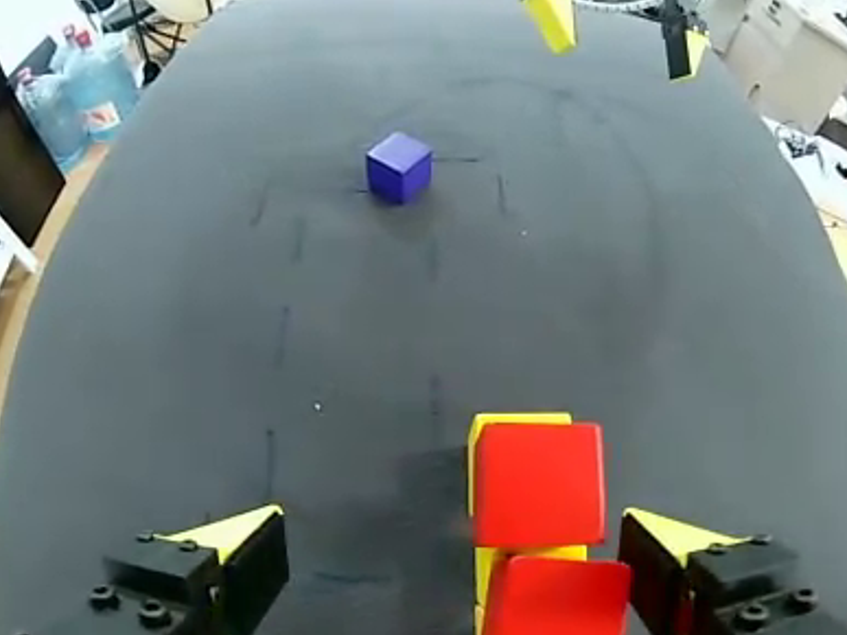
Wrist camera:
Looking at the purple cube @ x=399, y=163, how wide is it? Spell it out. four centimetres
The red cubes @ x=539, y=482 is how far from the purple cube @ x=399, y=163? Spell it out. twenty-two centimetres
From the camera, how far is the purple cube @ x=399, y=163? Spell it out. twenty-seven centimetres
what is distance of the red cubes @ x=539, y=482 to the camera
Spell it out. ten centimetres
